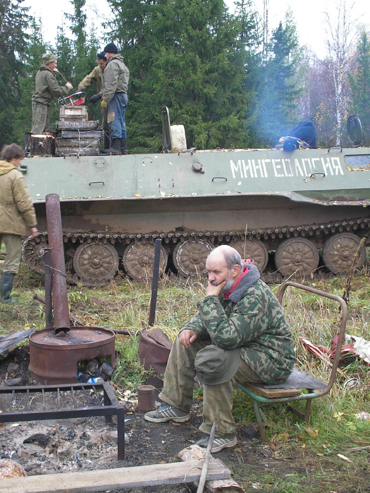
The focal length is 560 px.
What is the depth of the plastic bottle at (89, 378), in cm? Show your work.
Opposite edges: (77, 375), (103, 382)
Real size ≈ 20.4 cm
Apparent size = √((103 − 77)² + (382 − 375)²) = 27 px
Depth = focal length × real size / apparent size = 560 × 20.4 / 27 = 423.1 cm
